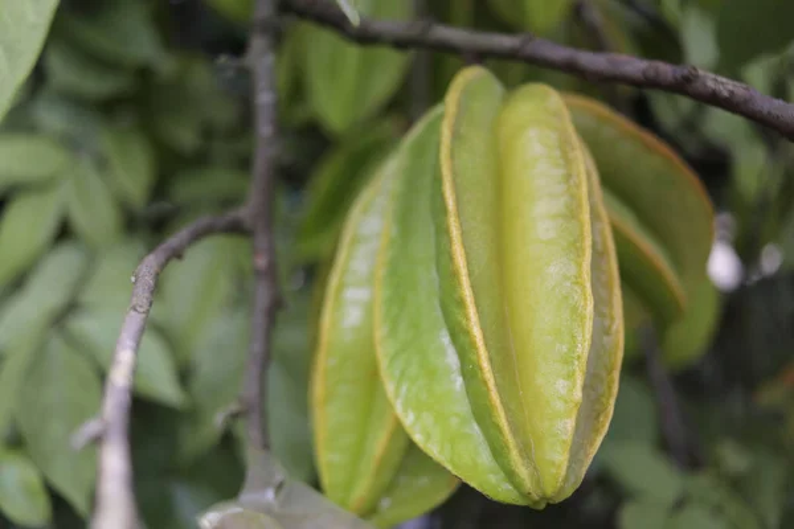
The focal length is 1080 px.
1. distance camera the ripe starfruit at column 498, row 294
Report lengths in inches. Return JSON.
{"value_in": 10.2}
2. Any idea how wide the ripe starfruit at column 498, row 294 is? Report lengths in inches. Return JSON.
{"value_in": 2.3}
3. What would the ripe starfruit at column 498, row 294 measure tip to tip? Report lengths in inches. Return JSON.
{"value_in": 4.1}
